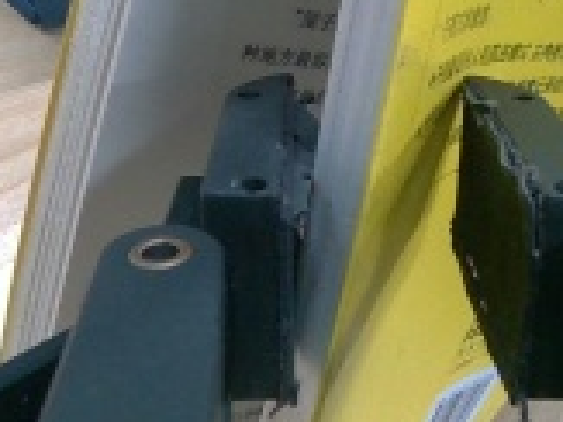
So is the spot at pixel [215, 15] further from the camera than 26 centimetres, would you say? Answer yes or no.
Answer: no
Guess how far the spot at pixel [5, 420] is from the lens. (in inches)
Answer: 2.8 inches, roughly.
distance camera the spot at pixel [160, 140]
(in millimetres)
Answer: I'd estimate 119 millimetres.
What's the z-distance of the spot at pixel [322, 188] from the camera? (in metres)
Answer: I'd say 0.091 metres.
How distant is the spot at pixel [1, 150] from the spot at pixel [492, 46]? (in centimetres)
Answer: My estimate is 18.2 centimetres.
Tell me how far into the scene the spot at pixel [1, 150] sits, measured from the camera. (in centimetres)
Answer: Approximately 24.1 centimetres.
